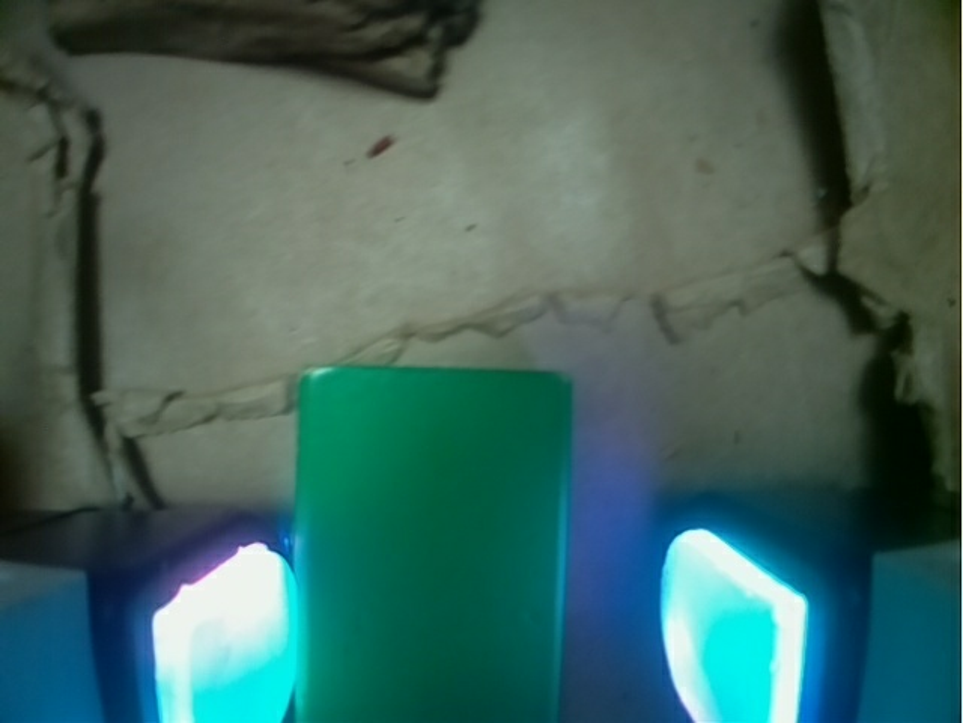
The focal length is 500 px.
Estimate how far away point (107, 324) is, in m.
0.06
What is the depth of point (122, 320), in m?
0.06
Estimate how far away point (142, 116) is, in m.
0.06
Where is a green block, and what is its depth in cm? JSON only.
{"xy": [432, 544], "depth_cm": 5.1}
